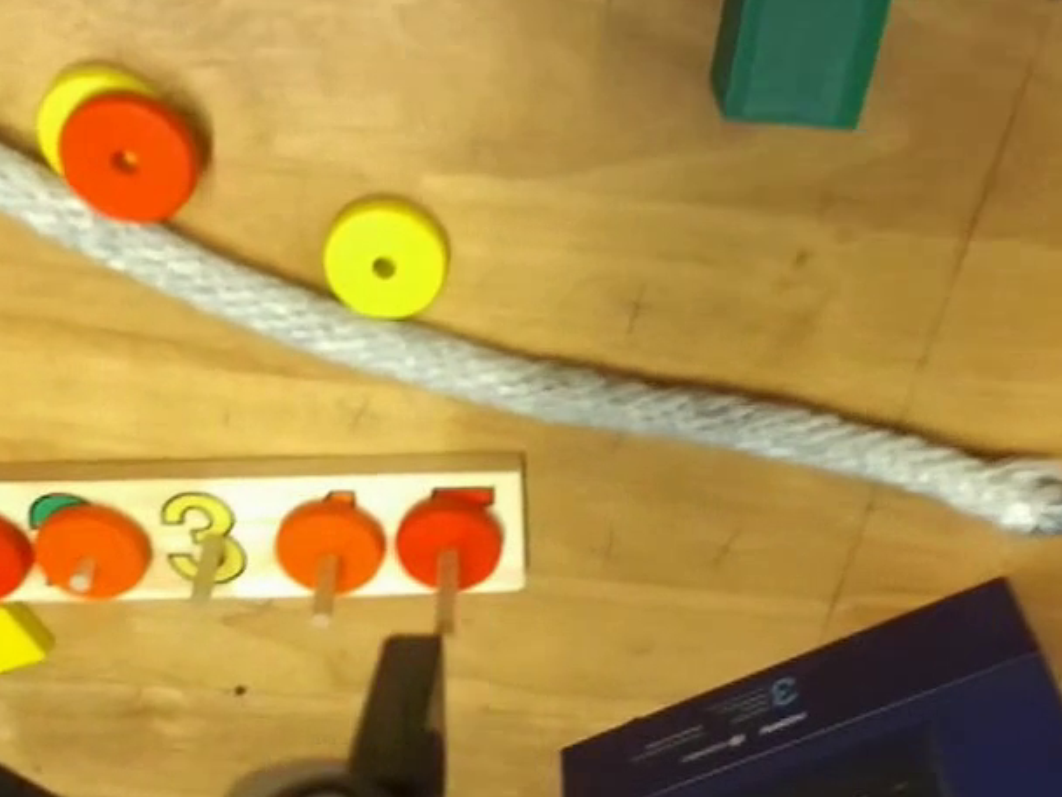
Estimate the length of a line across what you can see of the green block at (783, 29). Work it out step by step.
Real size ≈ 4.2 cm
Edges: (721, 18), (879, 48)
Size in the image = sqrt((879 - 721)^2 + (48 - 18)^2) = 161 px
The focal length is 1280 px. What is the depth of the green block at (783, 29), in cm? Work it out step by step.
Distance = focal length * real size / size in the image = 1280 * 4.2 / 161 = 33.4 cm
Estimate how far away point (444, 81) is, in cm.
36.0
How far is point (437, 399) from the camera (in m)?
0.427
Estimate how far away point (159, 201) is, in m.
0.359
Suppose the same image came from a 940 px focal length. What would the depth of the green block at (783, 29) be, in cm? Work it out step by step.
Distance = focal length * real size / size in the image = 940 * 4.2 / 161 = 24.5 cm
